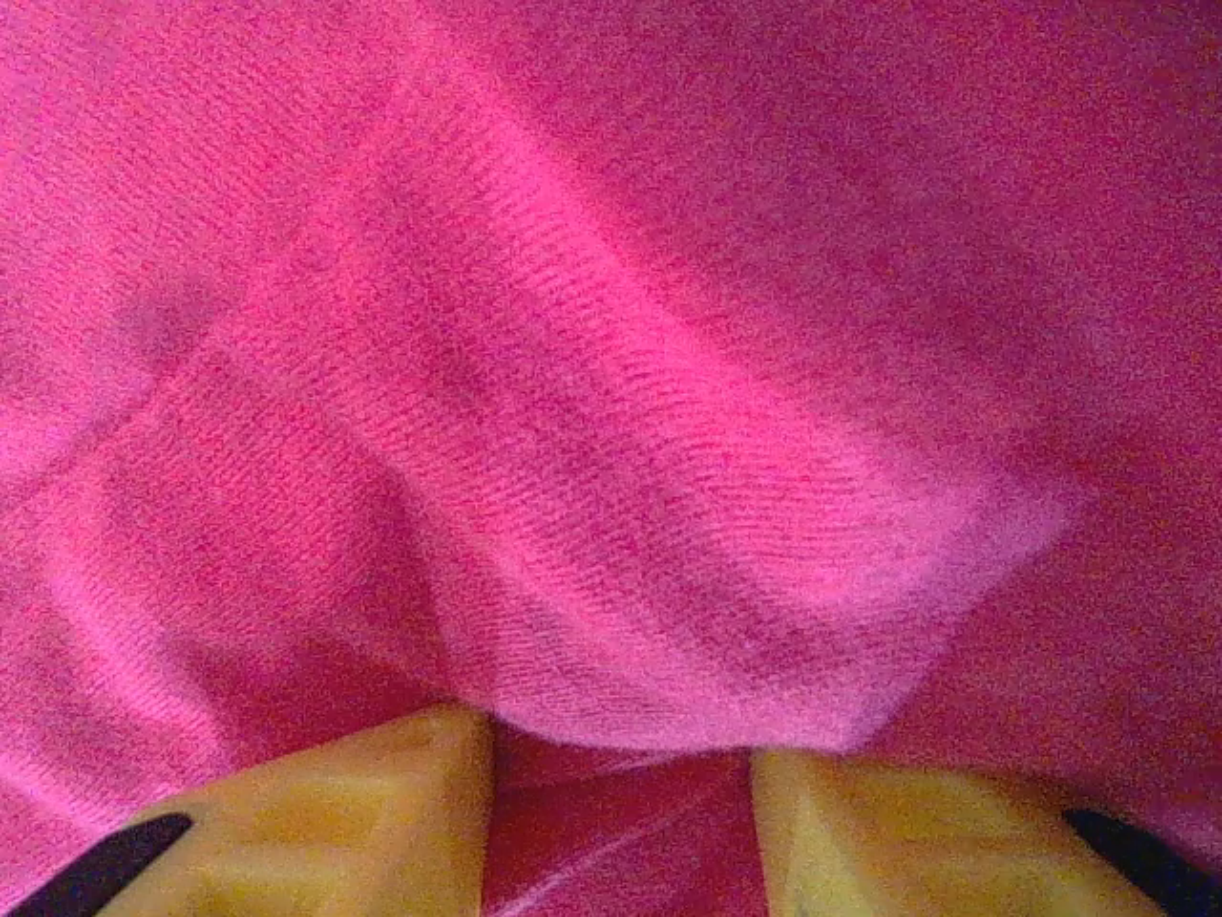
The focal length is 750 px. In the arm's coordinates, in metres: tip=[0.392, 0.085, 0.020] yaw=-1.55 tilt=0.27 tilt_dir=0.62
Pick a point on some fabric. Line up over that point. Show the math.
Fabric: at (663, 383)
Going straight down, the gripper lands at: (621, 733)
Error right in the image ≈ 0.006 m
Error up in the image ≈ 0.047 m
Image right, in the arm's axes = (cos(yaw), sin(yaw)) = (cos(-1.55), sin(-1.55)) = (0.021, -1.000)
Image up, in the arm's axes = (-sin(yaw), cos(yaw)) = (1.000, 0.021)
Move = error right × image right + error up × image up = 0.006 × (0.021, -1.000) + 0.047 × (1.000, 0.021) = (0.047, -0.005) m
Goal = tip + move = (0.392, 0.085) + (0.047, -0.005) = (0.439, 0.080) m
Distance to move = √(0.047² + (-0.005)²) = 0.047 m
Lined up before the move (within 0.02 m)? 0.047 ≥ 0.02, so no
